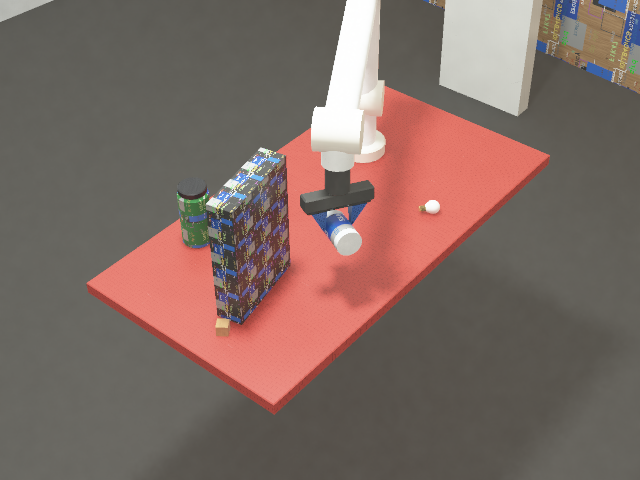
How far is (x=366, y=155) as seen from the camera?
244.8 cm

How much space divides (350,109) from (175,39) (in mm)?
2867

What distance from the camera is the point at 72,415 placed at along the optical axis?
299.6 cm

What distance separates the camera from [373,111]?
2380mm

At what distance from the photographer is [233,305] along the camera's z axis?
2036mm

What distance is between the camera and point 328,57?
14.733 feet

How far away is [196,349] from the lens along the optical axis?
201.3 cm

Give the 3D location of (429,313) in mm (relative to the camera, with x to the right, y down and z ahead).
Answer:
(348, 234, 3297)

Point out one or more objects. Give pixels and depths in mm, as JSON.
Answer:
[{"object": "box", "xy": [249, 234], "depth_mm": 1966}, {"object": "bottle", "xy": [342, 233], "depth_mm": 1992}]

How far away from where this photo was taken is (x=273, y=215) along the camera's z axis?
2038 mm

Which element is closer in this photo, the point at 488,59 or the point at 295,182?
the point at 295,182

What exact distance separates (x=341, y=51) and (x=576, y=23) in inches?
100.45

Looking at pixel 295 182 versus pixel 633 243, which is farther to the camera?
pixel 633 243

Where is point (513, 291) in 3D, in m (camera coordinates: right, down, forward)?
(0.628, 0.167, 3.369)

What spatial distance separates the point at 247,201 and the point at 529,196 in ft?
6.679

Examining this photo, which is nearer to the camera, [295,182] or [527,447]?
[295,182]

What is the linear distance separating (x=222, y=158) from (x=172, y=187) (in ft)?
0.807

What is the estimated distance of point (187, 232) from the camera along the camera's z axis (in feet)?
7.242
